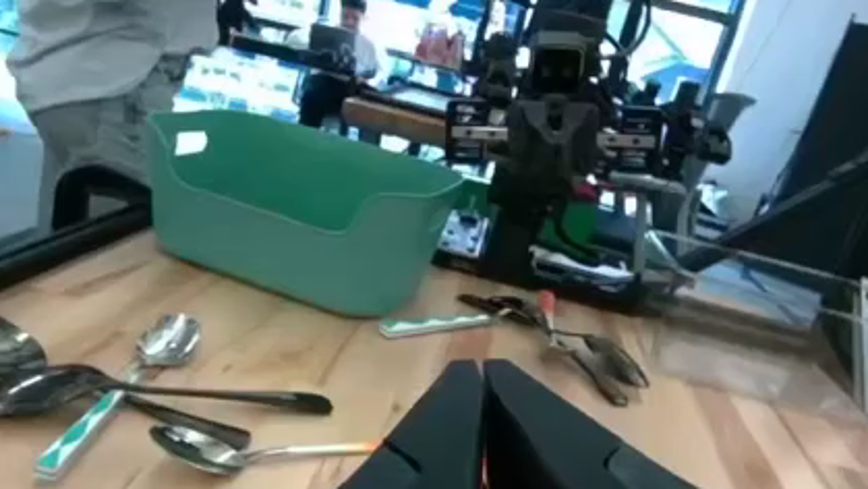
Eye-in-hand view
Viewed from the camera, which direction does the thin handle at (61,454) move if it trades places with the spoon at (201,452): left or right?
[A] left
[B] right
Answer: [B]
Would nudging the camera leftward bring the spoon at (201,452) closer to the middle of the view?
[A] yes
[B] no
Answer: [A]
Suppose a check flags an error unless the thin handle at (61,454) sits right of the gripper from the camera's view. Would the check pass?
[A] yes
[B] no
Answer: [B]
